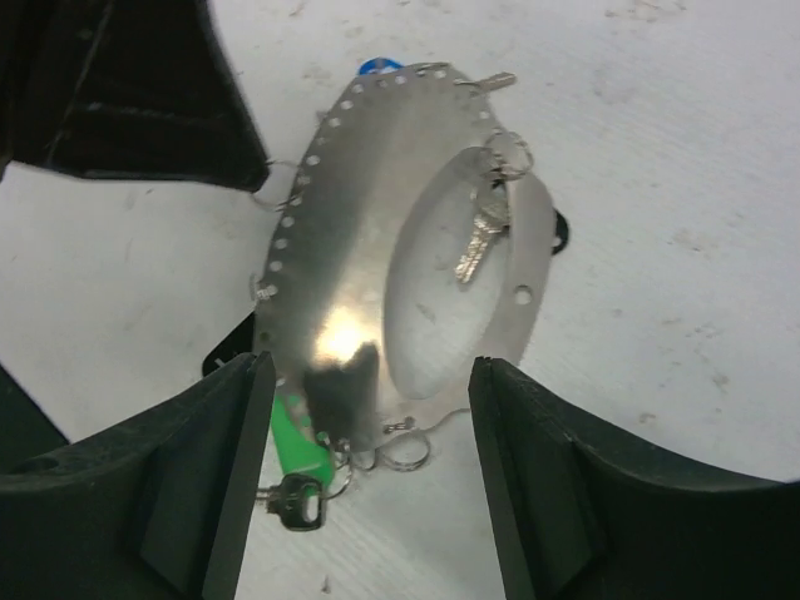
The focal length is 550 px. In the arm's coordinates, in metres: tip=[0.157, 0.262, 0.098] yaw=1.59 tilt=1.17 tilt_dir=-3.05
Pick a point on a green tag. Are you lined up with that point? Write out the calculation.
Green tag: pixel (295, 432)
Where the gripper would land if it went straight down: (411, 402)
Gap right in the image ≈ -0.049 m
Gap up in the image ≈ -0.013 m
Image right, in the arm's axes = (cos(yaw), sin(yaw)) = (cos(1.59), sin(1.59)) = (-0.019, 1.000)
Image up, in the arm's axes = (-sin(yaw), cos(yaw)) = (-1.000, -0.019)
Move = gap right × image right + gap up × image up = -0.049 × (-0.019, 1.000) + (-0.013) × (-1.000, -0.019) = (0.014, -0.049) m
New position = tip + move = (0.157, 0.262) + (0.014, -0.049) = (0.171, 0.213) m
Distance to move = √(0.014² + (-0.049)²) = 0.051 m
Lined up (within 0.02 m)? 0.051 ≥ 0.02, so no
